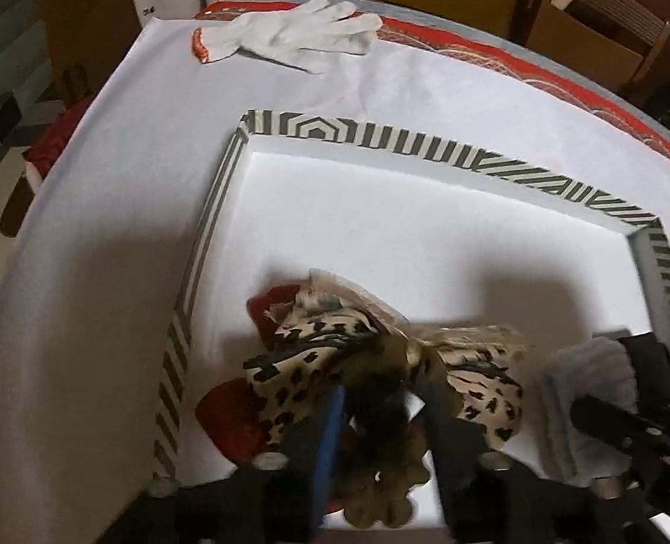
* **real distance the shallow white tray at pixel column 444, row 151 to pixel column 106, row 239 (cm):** 21.5
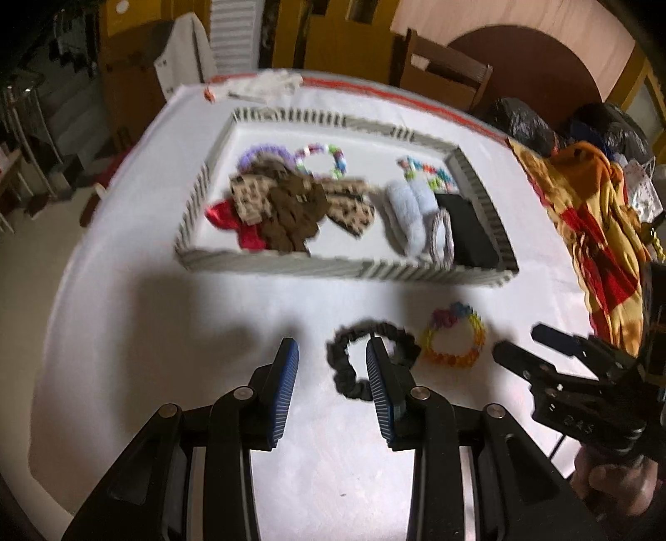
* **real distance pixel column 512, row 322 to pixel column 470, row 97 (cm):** 100.4
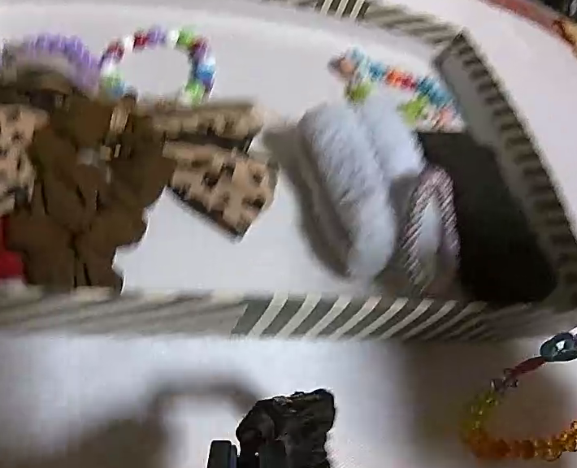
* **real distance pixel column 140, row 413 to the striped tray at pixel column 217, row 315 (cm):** 4.3
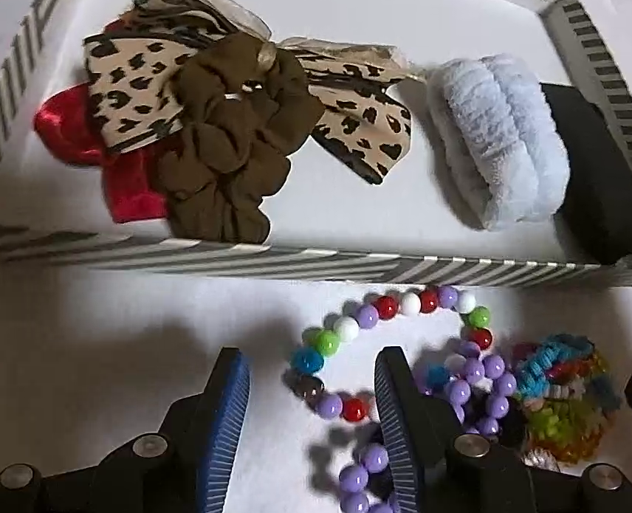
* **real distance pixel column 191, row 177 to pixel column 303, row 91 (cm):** 6.1
